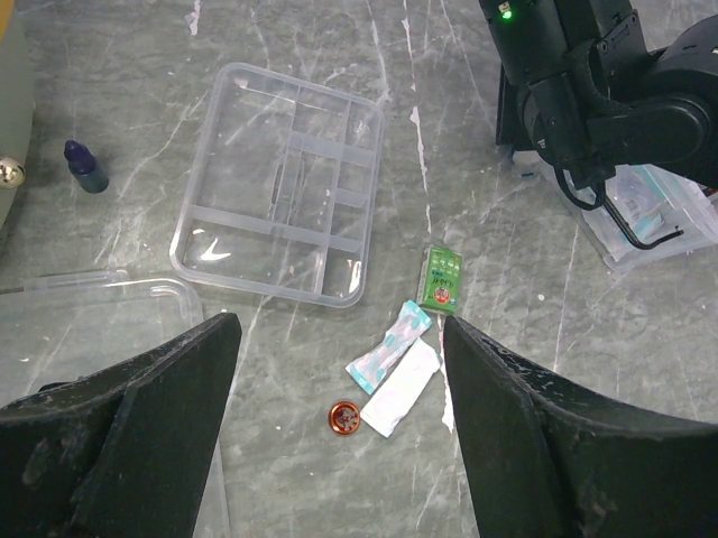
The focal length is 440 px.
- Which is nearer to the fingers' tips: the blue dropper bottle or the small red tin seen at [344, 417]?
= small red tin
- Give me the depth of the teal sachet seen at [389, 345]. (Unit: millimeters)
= 380
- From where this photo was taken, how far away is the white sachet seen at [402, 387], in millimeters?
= 376
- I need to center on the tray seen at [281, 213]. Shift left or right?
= left
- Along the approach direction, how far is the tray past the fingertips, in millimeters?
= 211
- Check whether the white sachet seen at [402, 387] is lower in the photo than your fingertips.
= yes
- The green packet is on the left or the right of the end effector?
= right
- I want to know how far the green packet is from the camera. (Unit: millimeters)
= 397
